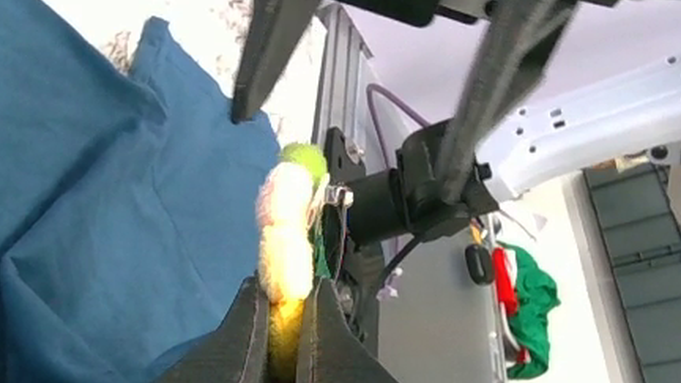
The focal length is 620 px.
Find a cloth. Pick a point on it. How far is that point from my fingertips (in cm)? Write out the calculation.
Where the fingertips would meet: pixel (292, 292), depth ≈ 14.9 cm
Cloth: pixel (533, 286), depth ≈ 122.6 cm
Ahead = object depth - fingertip depth = 122.6 - 14.9 = 107.7 cm
Right of the fingertips ≈ 43.0 cm
Down from the fingertips ≈ 12.4 cm
Distance = √(ahead² + right² + down²) = √(107.7² + 43.0² + 12.4²) = 116.6 cm
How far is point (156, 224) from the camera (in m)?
0.35
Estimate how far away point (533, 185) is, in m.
0.50
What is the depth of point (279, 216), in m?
0.13
